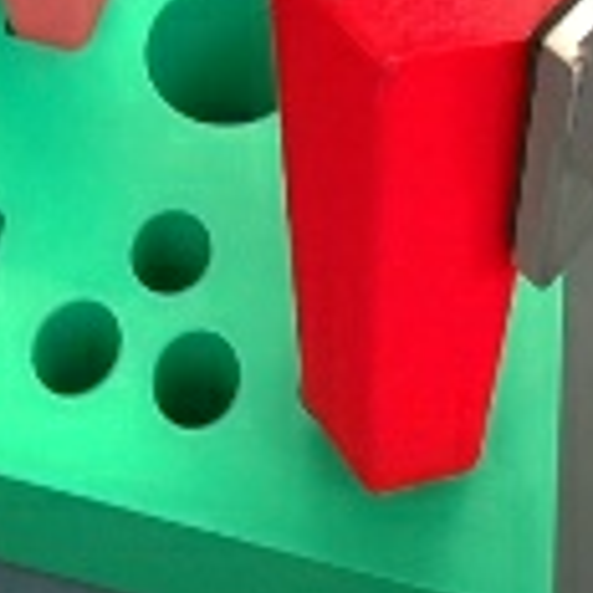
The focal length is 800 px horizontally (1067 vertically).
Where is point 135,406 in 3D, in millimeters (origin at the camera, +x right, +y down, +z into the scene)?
(-39, 20, 206)

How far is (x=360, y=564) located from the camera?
0.616 ft

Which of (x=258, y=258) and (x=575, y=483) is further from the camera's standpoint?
(x=575, y=483)

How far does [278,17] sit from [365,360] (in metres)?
0.053

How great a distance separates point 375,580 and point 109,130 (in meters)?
0.128

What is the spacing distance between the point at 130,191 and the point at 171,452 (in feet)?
0.212

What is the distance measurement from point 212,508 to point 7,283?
75 millimetres

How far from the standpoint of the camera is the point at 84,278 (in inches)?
8.76

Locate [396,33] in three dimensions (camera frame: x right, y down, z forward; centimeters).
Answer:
(1.4, -2.7, 10.8)

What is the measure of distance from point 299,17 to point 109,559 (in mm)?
139

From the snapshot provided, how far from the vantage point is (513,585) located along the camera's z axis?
185 millimetres

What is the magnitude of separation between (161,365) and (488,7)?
0.129 metres

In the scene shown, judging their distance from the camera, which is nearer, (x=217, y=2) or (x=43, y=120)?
(x=43, y=120)

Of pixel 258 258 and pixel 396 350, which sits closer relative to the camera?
pixel 396 350

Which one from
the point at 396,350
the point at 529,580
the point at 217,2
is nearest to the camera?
the point at 396,350

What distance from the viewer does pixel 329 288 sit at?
0.496ft

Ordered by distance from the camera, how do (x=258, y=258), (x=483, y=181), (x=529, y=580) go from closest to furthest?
(x=483, y=181), (x=529, y=580), (x=258, y=258)

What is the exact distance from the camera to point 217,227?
23.0 cm

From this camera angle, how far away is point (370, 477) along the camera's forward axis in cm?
18.2

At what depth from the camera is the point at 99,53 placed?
0.260 meters

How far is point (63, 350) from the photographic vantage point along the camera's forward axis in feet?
0.748

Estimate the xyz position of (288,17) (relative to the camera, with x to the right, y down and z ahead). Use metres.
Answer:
(-0.001, -0.032, 0.122)

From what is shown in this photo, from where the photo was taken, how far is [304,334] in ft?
0.584
